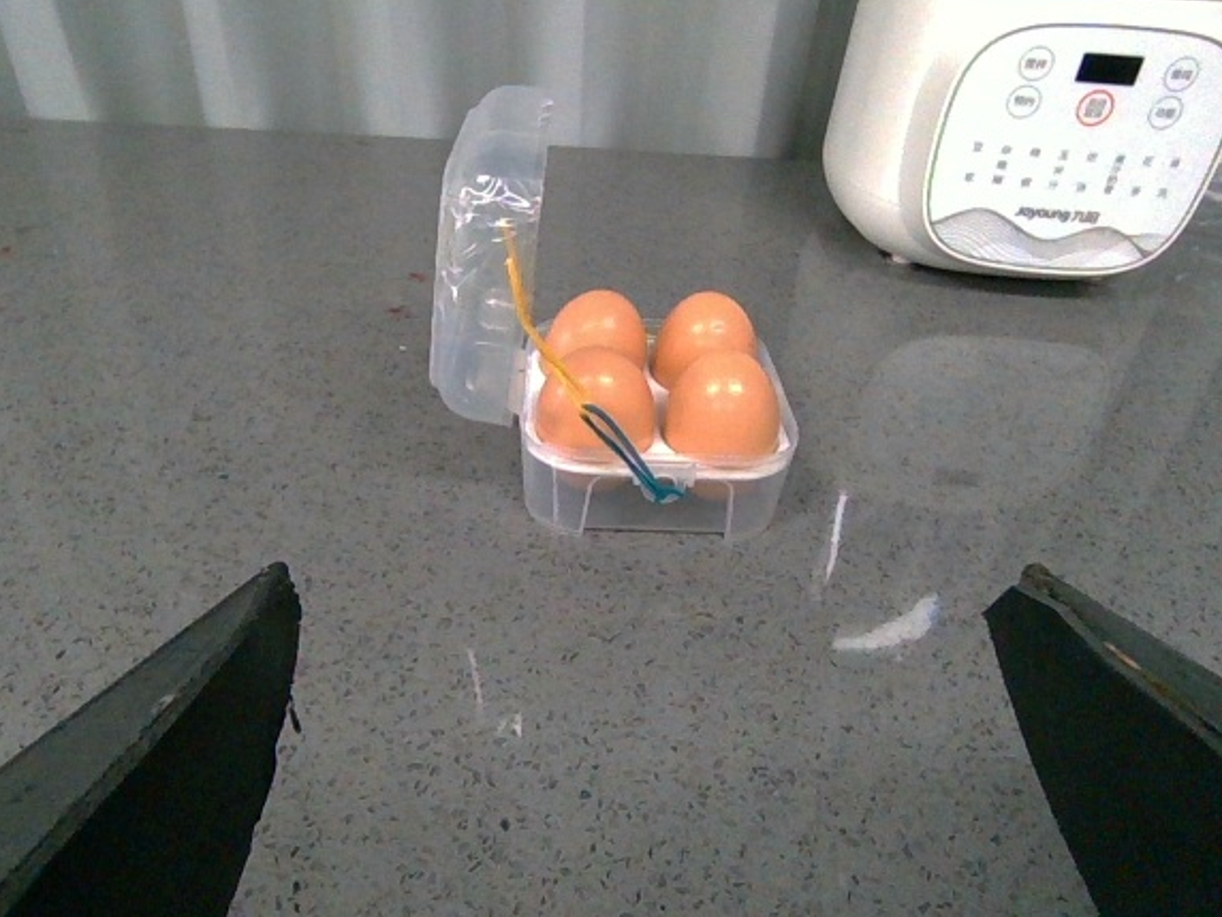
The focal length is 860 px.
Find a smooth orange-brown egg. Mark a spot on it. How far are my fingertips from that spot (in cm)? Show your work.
Where the fingertips would meet: pixel (643, 597), depth ≈ 10.2 cm
Smooth orange-brown egg: pixel (601, 317), depth ≈ 32.4 cm
Forward = object depth − fingertip depth = 32.4 − 10.2 = 22.2 cm
Right of the fingertips ≈ 0.3 cm
Down from the fingertips ≈ -5.9 cm
Distance = √(forward² + right² + down²) = √(22.2² + 0.3² + (-5.9)²) = 23.0 cm
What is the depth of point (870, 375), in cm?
41.7
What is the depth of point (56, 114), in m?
0.733
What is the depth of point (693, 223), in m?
0.589
